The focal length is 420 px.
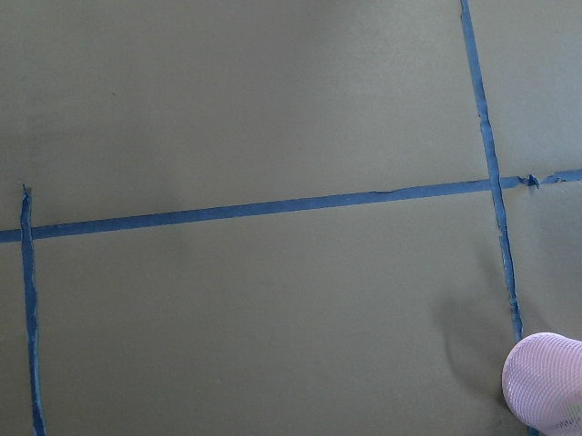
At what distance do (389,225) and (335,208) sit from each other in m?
0.050

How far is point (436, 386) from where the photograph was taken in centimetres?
35.7

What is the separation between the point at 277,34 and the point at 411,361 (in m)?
0.308

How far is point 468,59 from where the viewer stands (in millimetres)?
390

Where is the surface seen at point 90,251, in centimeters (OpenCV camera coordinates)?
(-16.4, 2.5, 34.4)

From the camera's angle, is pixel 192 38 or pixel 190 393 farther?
pixel 192 38

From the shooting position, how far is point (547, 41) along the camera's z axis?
39.9 centimetres

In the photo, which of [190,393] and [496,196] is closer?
[190,393]

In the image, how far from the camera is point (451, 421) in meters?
0.355

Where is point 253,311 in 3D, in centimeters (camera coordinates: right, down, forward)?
(-3.2, 7.5, 35.1)

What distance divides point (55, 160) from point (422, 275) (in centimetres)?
32.4

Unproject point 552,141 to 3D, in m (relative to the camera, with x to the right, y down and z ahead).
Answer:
(0.241, -0.073, 0.389)

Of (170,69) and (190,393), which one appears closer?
(190,393)

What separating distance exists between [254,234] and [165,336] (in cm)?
10.9

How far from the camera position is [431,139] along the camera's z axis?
379 mm

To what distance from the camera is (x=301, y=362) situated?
35.0cm

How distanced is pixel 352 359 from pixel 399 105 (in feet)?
0.740

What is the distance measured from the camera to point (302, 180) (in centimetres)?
36.5

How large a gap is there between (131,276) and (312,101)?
214 mm

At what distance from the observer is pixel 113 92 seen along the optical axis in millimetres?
359

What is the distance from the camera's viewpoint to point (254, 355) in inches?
13.67
